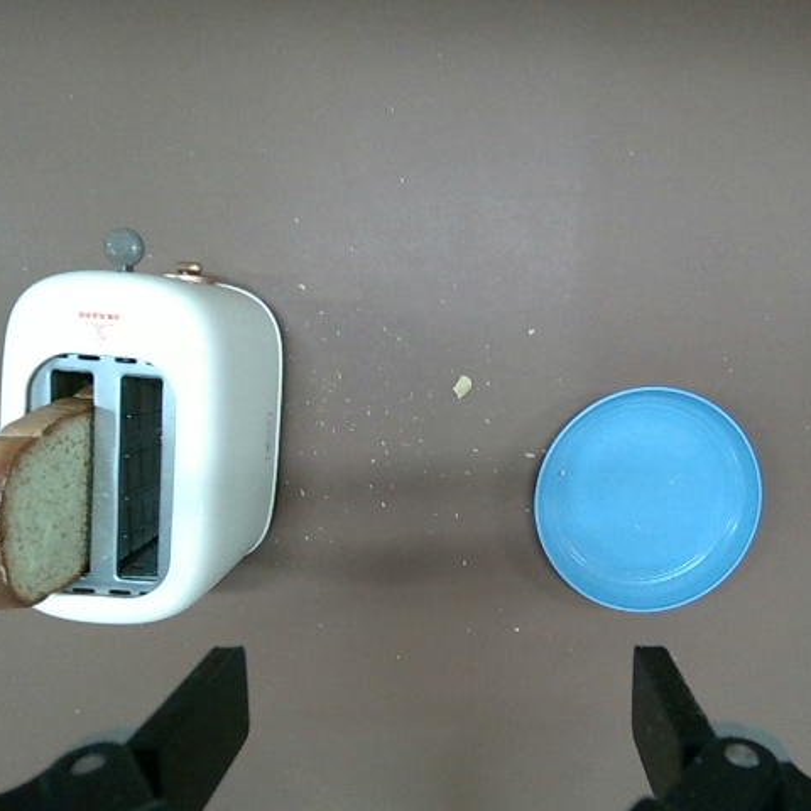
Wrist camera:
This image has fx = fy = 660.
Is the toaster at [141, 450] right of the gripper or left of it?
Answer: left
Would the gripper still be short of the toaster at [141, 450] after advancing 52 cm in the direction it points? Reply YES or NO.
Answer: NO
